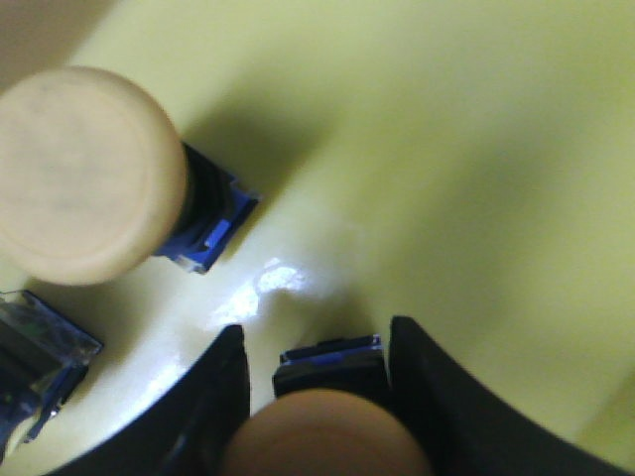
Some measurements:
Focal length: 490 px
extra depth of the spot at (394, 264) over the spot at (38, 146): 0.072 m
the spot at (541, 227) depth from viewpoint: 0.154 m
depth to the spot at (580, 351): 0.152 m
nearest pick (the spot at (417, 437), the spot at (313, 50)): the spot at (417, 437)
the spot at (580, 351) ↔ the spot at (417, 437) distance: 0.088 m
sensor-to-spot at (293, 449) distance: 0.080 m
